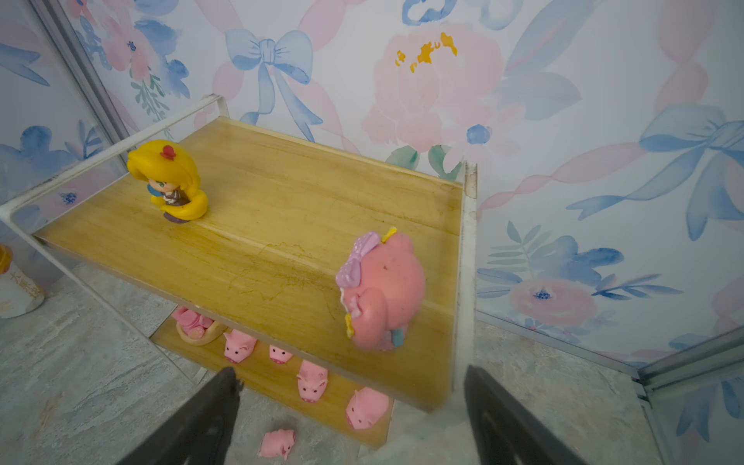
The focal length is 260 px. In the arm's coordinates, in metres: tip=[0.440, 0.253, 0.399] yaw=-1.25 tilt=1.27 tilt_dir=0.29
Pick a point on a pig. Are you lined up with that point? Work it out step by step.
Pig: at (368, 405)
Where the gripper would land if it went straight down: (347, 418)
Offset right in the picture: about 0.030 m
Offset up in the picture: about 0.044 m
Picture right, in the arm's axes = (cos(yaw), sin(yaw)) = (cos(-1.25), sin(-1.25)) = (0.315, -0.949)
Picture up, in the arm's axes = (-sin(yaw), cos(yaw)) = (0.949, 0.315)
Move = offset right * picture right + offset up * picture up = 0.030 * (0.315, -0.949) + 0.044 * (0.949, 0.315) = (0.051, -0.015) m
New position = tip + move = (0.440, 0.253) + (0.051, -0.015) = (0.491, 0.238) m
Length of the move = sqrt(0.051^2 + (-0.015)^2) = 0.053 m
Lined up (within 0.02 m)? 0.053 >= 0.02, so no
